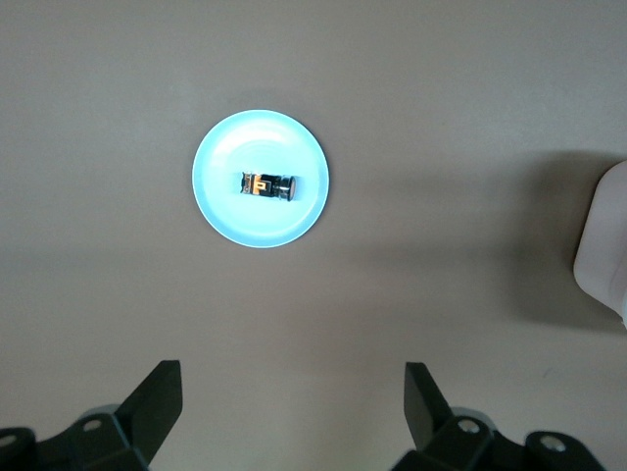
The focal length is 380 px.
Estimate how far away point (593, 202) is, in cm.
52.0
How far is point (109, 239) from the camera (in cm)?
55.6
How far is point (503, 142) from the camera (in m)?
0.518
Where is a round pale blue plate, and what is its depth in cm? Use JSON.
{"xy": [256, 141], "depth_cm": 51.5}
